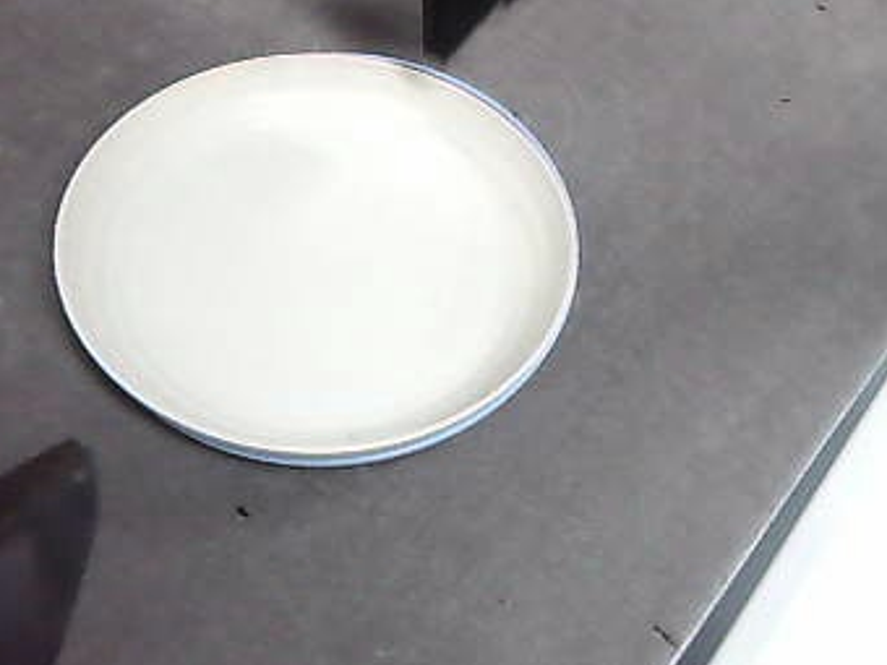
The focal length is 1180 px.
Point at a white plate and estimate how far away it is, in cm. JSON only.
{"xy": [319, 249], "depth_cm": 50.2}
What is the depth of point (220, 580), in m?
0.42
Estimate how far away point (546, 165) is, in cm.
52.8
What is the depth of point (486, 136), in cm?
53.7
